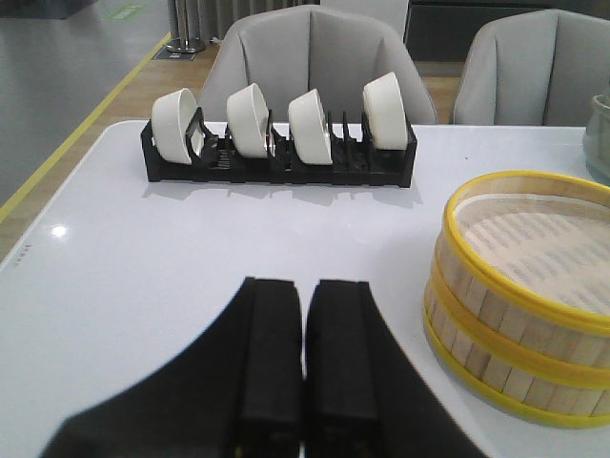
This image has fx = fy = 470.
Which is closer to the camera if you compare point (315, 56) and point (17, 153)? point (315, 56)
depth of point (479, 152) about 82.3 cm
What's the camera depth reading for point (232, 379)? about 7.6 cm
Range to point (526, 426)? about 40.4 cm
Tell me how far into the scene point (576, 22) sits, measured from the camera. about 101.5 cm
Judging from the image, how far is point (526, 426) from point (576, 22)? about 93.4 cm
